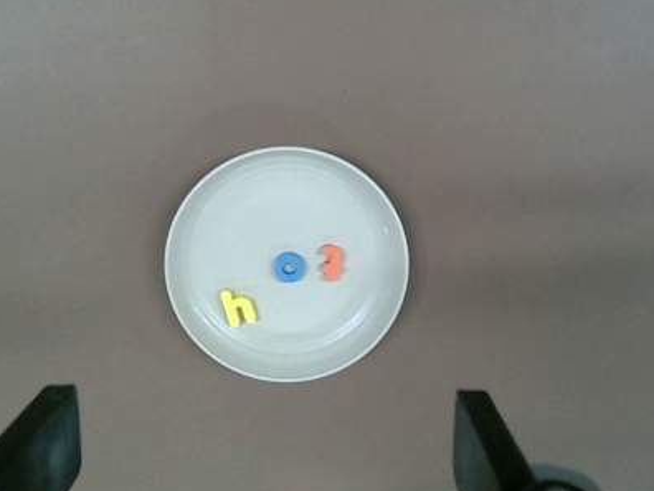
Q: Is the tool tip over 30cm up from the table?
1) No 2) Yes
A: 2) Yes
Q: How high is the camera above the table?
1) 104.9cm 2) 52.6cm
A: 2) 52.6cm
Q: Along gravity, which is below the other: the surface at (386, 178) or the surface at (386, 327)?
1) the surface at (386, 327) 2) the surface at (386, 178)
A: 2) the surface at (386, 178)
